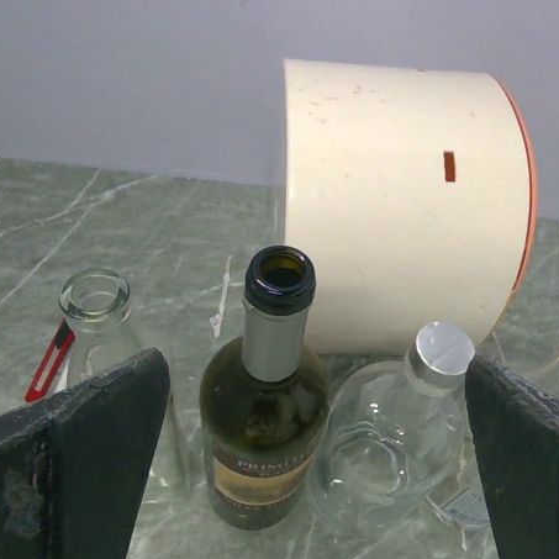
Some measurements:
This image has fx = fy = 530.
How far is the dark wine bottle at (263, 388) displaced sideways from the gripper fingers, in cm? Left by 3.1 cm
